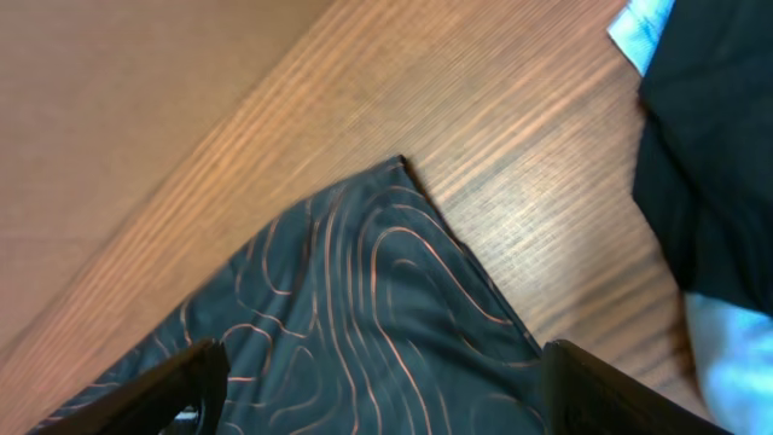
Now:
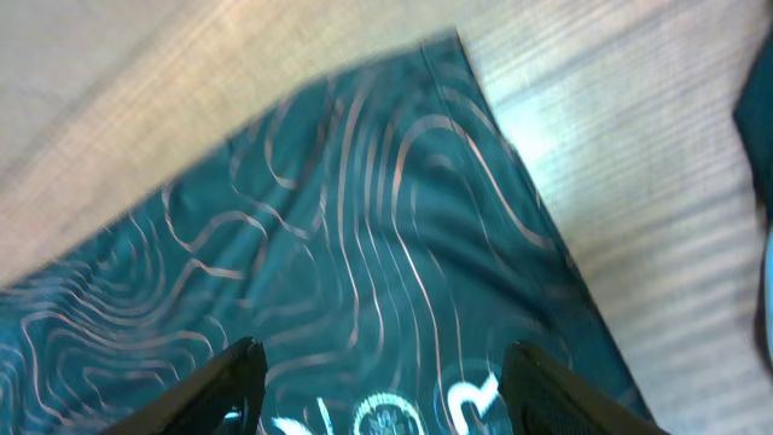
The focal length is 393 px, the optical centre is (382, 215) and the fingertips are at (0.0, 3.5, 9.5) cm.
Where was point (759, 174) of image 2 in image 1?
[665, 245]
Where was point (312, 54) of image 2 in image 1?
[292, 182]
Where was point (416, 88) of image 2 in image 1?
[374, 202]
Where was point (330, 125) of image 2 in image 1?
[311, 239]
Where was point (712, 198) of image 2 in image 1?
[633, 269]
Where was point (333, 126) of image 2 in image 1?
[314, 240]
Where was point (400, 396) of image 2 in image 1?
out of view
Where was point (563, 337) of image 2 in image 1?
[533, 407]
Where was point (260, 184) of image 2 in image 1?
[260, 296]
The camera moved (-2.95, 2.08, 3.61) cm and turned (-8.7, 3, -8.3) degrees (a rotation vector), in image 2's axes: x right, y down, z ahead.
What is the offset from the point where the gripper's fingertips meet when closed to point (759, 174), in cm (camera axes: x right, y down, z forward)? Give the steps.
Same point in image 1: (665, 245)
Lens distortion: small
Corrected for the turn = (665, 245) rotated by (8.7, -3, 8.3) degrees = (630, 223)
Parallax in x = 630 - 759 = -129 px
Pixels from centre = 630 - 382 = 248 px
Depth = (focal length * move right - pixels from centre * move ahead) / parallax = (393 * (-2.95) - 248 * 3.61) / (-129) = (-1159.35 - 895.28) / (-129) = -2054.63 / (-129) = 15.9 cm
Right of the camera ≈ 15.4 cm
Down from the camera ≈ -1.7 cm
From the fingertips = (right, down, depth) - fingertips = (15.4, -1.7, 15.9) - (0.0, 3.5, 9.5) = (15.4, -5.2, 6.4) cm
Between the fingers? no
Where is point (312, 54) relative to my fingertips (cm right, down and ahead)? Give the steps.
Same point in image 1: (292, 182)
Lens distortion: small
Corrected for the turn = (292, 182) rotated by (8.7, -3, 8.3) degrees = (278, 105)
Parallax in y = 105 - 54 = 51 px
Pixels from centre = 105 - 215 = -110 px
Depth = (focal length * move down - pixels from centre * move ahead) / parallax = (393 * 2.08 - (-110) * 3.61) / 51 = (817.44 - (-397.1)) / 51 = 1214.54 / 51 = 23.8 cm
Right of the camera = (x - centre x) * depth / focal length = (312 - 382) * 23.8 / 393 = -4.2 cm
Down from the camera = (y - centre y) * depth / focal length = (54 - 215) * 23.8 / 393 = -9.8 cm
From the fingertips = (right, down, depth) - fingertips = (-4.2, -9.8, 23.8) - (0.0, 3.5, 9.5) = (-4.2, -13.3, 14.3) cm
Between the fingers? no
